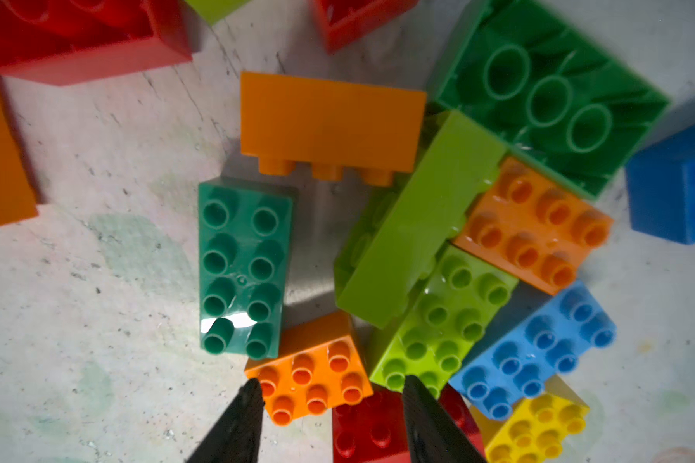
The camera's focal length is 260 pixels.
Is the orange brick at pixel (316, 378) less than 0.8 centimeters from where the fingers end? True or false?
False
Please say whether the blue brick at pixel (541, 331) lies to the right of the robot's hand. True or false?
True
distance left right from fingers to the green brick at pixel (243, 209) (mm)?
My estimate is 29 millimeters to the left.
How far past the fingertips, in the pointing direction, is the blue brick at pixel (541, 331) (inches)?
Still 0.5 inches.
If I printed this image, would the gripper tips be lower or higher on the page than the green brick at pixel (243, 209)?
In the image, the gripper tips appear lower than the green brick at pixel (243, 209).
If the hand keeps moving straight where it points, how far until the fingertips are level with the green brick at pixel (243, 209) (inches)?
Looks like 0.8 inches.
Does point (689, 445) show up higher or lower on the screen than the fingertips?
Point (689, 445) is lower in the image.
